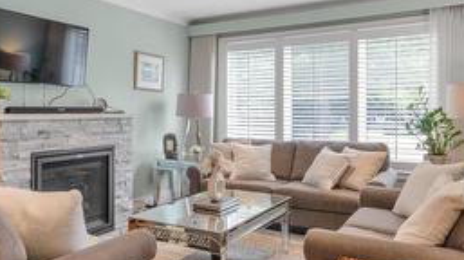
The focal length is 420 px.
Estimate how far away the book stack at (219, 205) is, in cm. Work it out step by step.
Edge pixels: (191, 204), (239, 206)
Physical size ≈ 35.7 cm
Size in pixels = √((239 − 191)² + (206 − 204)²) = 48 px
Distance = focal length × physical size ÷ size in pixels = 420 × 35.7 ÷ 48 = 312.4 cm
